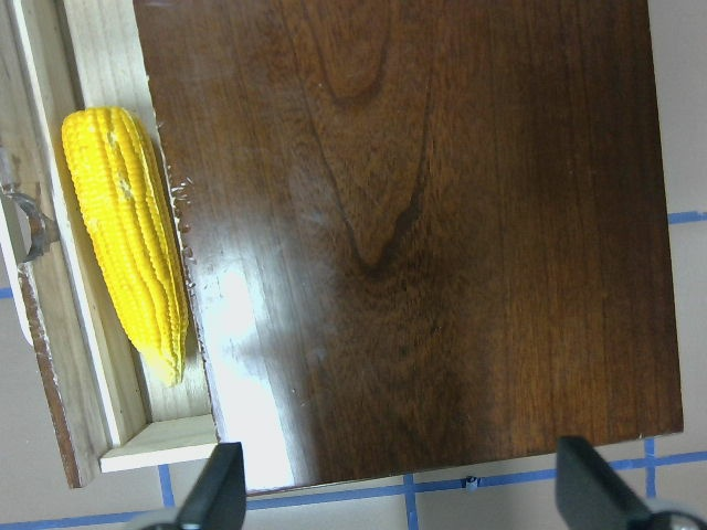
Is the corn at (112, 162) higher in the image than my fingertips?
yes
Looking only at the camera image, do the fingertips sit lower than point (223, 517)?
no
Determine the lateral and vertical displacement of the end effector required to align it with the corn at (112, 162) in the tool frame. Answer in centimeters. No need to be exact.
16cm to the left, 10cm up
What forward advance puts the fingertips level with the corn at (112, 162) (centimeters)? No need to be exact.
16cm
